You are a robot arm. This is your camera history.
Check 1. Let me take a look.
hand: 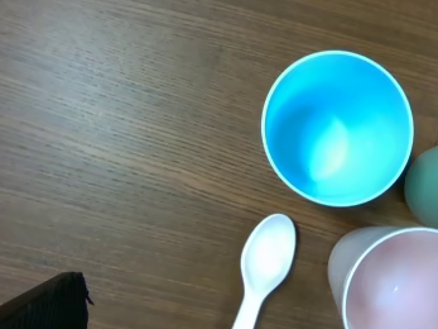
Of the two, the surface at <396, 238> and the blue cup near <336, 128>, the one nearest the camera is the surface at <396, 238>.
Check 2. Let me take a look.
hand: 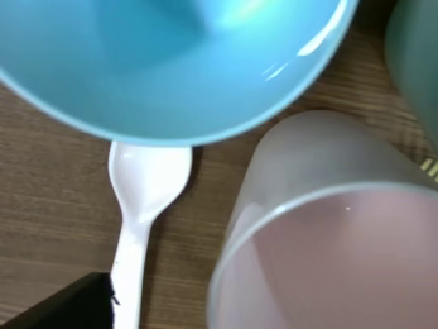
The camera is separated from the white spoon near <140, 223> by 0.19m.
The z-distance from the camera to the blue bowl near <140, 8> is 0.14m.
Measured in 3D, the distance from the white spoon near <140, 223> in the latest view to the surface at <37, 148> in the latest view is 0.05m.
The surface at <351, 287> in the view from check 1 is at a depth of 0.27m.
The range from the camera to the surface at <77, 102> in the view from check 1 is 0.29m.
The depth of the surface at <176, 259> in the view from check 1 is 0.28m.
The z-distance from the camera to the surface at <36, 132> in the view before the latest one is 0.29m.
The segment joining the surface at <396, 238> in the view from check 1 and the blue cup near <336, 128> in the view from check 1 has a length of 0.09m.
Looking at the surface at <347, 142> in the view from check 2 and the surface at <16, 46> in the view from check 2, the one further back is the surface at <347, 142> in the view from check 2.
